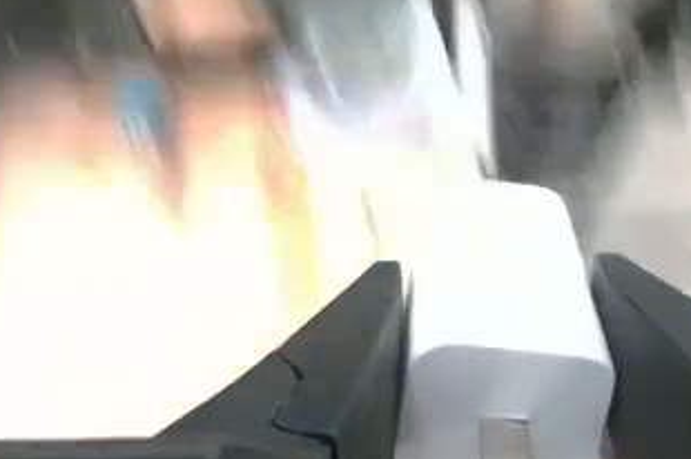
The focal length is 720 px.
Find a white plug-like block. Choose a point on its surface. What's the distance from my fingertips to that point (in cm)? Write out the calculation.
Where the fingertips would meet: pixel (504, 294), depth ~ 11.0 cm
White plug-like block: pixel (509, 359), depth ~ 8.6 cm
Forward = object depth - fingertip depth = 8.6 - 11.0 = -2.4 cm
Right of the fingertips ~ -0.2 cm
Down from the fingertips ~ 0.4 cm
Distance = sqrt(forward**2 + right**2 + down**2) = sqrt((-2.4)**2 + (-0.2)**2 + 0.4**2) = 2.4 cm
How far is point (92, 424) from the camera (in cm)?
40.9
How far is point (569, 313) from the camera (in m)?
0.09
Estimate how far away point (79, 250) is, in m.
0.51
